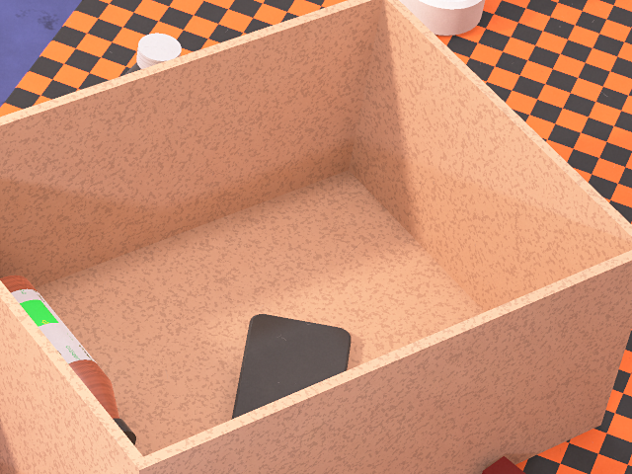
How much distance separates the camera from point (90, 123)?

1.75 meters

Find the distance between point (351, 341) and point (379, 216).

0.14 meters

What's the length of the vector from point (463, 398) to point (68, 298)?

0.31 meters

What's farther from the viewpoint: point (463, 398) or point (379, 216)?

point (379, 216)

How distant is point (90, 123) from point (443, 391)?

0.31 meters

